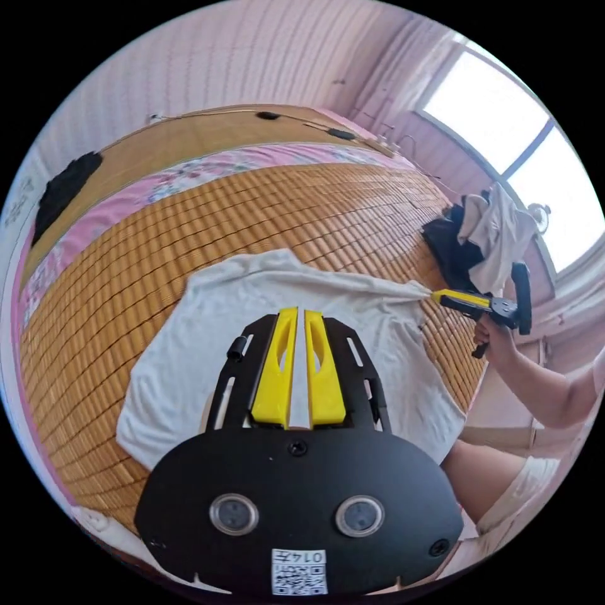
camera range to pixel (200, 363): 21 centimetres
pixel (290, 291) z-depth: 28 centimetres
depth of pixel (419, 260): 41 centimetres
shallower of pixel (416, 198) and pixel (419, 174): pixel (416, 198)
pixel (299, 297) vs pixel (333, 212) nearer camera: pixel (299, 297)
